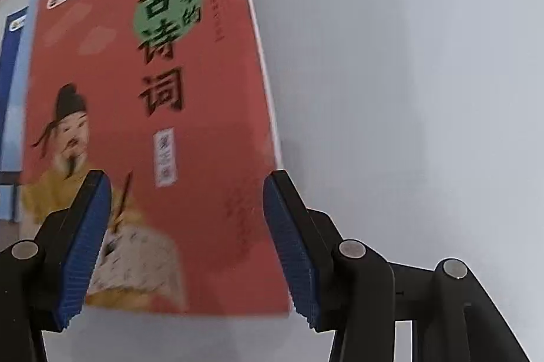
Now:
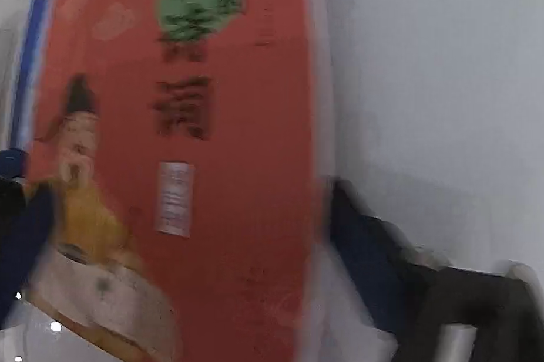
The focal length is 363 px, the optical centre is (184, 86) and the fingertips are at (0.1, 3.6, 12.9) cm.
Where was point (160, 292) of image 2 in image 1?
[159, 234]
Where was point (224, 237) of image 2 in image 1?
[207, 176]
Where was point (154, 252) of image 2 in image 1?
[153, 203]
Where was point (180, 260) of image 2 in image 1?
[173, 203]
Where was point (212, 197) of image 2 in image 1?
[193, 151]
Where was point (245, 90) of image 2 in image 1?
[210, 74]
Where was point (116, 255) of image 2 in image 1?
[118, 218]
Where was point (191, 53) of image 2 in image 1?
[165, 54]
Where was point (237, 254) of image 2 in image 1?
[220, 185]
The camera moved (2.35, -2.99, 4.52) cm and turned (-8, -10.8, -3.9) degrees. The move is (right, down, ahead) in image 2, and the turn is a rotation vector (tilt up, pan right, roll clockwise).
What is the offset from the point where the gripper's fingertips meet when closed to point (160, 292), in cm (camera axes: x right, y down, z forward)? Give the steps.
In image 1: (159, 234)
Lens distortion: too large to triangulate
Depth: about 11.9 cm
Right of the camera: about -0.9 cm
Down from the camera: about 7.6 cm
Offset = (right, down, depth) - fingertips = (-0.9, 7.6, 11.9) - (0.1, 3.6, 12.9) = (-1.0, 4.0, -1.0) cm
Between the fingers? no
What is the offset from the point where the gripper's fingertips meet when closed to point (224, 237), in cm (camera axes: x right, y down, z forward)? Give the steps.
In image 1: (207, 176)
Lens distortion: small
With the camera's turn undone = (207, 176) rotated by (8, 10.8, 3.9) degrees = (271, 129)
Disparity in y = 129 - 237 = -108 px
Pixels from centre = 129 - 86 = 43 px
Depth = (focal length * move down - pixels from centre * move ahead) / disparity = (363 * (-2.99) - 43 * 4.52) / (-108) = (-1085.37 - 194.36) / (-108) = -1279.73 / (-108) = 11.8 cm
Right of the camera: about 1.4 cm
Down from the camera: about 5.3 cm
Offset = (right, down, depth) - fingertips = (1.4, 5.3, 11.8) - (0.1, 3.6, 12.9) = (1.3, 1.7, -1.1) cm
Between the fingers? maybe
